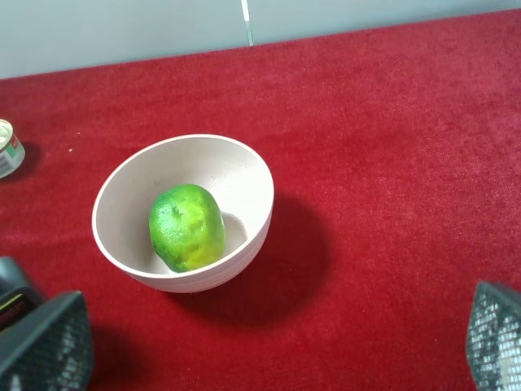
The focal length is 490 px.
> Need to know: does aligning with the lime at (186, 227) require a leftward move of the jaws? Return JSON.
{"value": true}
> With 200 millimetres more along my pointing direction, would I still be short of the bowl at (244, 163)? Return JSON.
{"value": true}
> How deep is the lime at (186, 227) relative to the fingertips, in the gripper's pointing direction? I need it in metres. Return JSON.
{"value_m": 0.263}
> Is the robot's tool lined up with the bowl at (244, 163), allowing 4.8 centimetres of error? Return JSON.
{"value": false}
